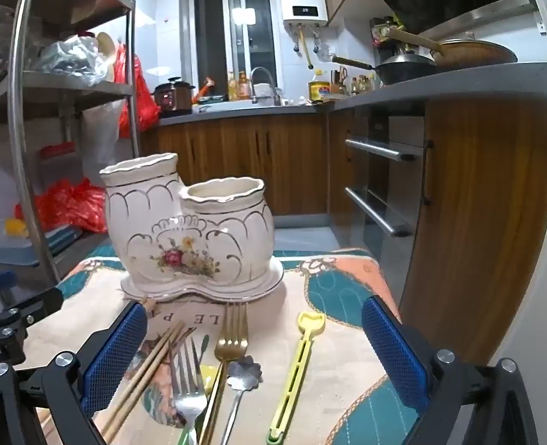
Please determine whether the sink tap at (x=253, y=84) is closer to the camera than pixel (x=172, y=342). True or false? False
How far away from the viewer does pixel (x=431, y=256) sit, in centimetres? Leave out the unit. 54.1
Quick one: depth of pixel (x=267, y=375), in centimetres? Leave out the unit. 17.9
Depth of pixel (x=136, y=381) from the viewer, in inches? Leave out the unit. 6.3
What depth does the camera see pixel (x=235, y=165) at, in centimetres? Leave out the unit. 160.3
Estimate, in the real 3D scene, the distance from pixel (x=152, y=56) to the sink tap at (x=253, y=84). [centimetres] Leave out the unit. 86.2
